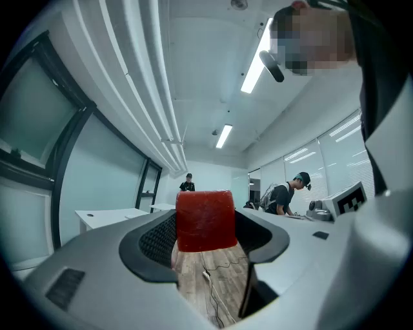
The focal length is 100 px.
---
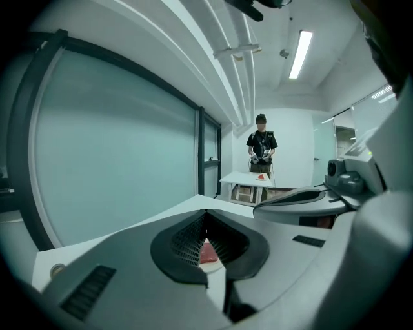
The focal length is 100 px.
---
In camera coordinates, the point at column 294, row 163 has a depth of 2.31 meters.
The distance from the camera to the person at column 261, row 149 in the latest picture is 1.64 meters.
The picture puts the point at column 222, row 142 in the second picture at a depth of 2.21 meters.
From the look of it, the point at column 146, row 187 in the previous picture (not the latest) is 2.33 meters from the camera.
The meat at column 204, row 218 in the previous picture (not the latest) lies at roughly 0.09 meters from the camera.
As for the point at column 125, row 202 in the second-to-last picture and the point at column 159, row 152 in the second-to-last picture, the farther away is the point at column 159, row 152 in the second-to-last picture.
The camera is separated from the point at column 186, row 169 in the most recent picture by 1.27 meters.
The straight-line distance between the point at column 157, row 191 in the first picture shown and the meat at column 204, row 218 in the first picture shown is 3.20 meters.
